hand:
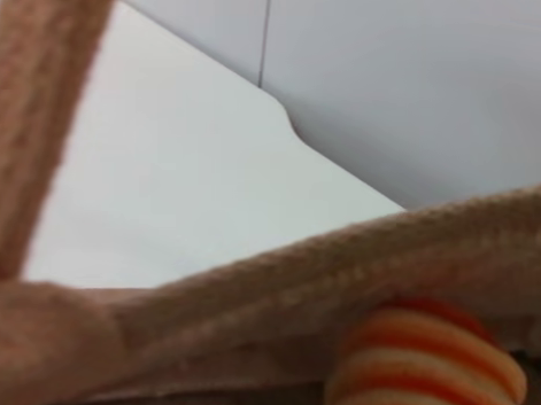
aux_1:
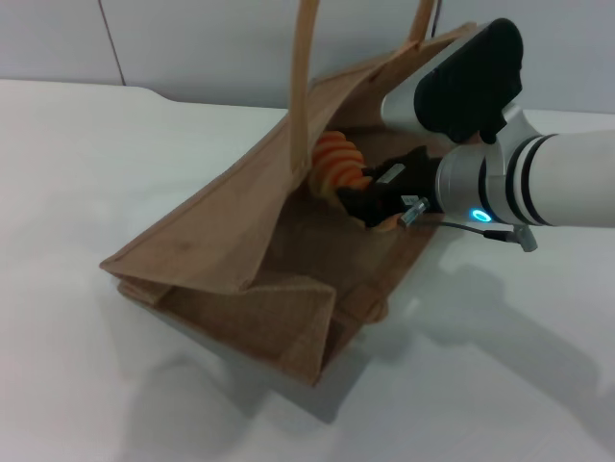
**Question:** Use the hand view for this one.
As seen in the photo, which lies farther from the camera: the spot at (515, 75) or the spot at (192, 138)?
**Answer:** The spot at (192, 138)

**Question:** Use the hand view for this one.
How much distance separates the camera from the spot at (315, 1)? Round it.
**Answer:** 46 cm

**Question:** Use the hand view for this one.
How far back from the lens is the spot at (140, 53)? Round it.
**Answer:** 57 cm

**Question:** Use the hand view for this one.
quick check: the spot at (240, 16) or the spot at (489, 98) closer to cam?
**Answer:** The spot at (489, 98)

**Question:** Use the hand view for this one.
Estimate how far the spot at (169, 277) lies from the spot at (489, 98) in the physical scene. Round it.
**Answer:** 20 cm

